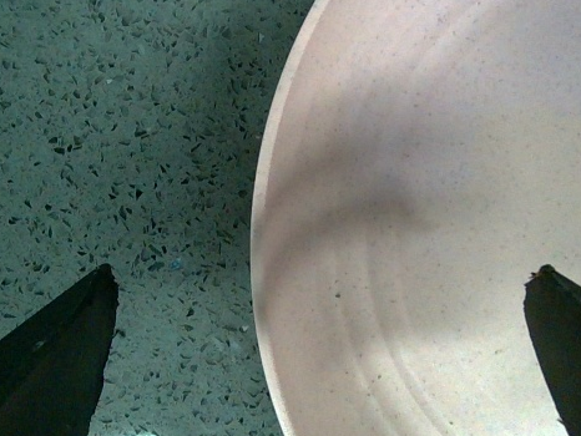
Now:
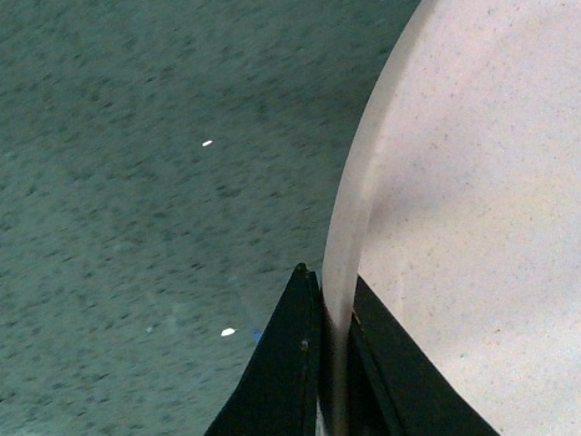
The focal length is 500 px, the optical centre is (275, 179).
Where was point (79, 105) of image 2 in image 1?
out of view
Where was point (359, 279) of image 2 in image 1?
on the gripper
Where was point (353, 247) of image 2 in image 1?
moved
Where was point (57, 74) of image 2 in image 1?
out of view
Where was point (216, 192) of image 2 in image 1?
[46, 147]
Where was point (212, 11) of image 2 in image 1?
out of view
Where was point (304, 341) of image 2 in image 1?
on the gripper
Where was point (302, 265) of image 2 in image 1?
on the gripper
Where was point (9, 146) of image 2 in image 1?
out of view
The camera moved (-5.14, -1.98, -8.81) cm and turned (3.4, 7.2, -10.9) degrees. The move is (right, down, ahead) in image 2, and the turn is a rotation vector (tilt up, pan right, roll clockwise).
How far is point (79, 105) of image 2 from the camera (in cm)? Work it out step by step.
In image 1: out of view, so can't triangulate
Depth ≈ 20.9 cm
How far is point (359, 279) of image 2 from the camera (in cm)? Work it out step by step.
In image 1: it moves with the camera, so can't triangulate
Depth ≈ 9.1 cm
